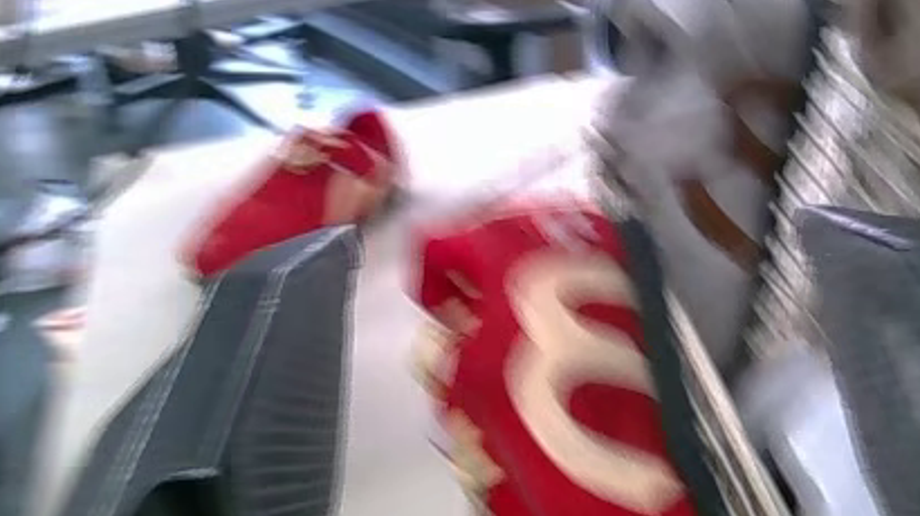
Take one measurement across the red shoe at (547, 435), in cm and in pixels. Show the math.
Real span ≈ 5.5 cm
Opposite edges: (455, 462), (655, 404)
Span in pixels = sqrt((655 - 455)^2 + (462 - 404)^2) = 208 px
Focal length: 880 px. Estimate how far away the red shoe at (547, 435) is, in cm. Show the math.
Depth = focal length * real span / span in pixels = 880 * 5.5 / 208 = 23.3 cm
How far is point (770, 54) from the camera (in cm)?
28.0
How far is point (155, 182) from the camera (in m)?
0.638
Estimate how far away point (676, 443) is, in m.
0.217
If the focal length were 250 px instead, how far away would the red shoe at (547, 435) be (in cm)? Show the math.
Depth = focal length * real span / span in pixels = 250 * 5.5 / 208 = 6.6 cm
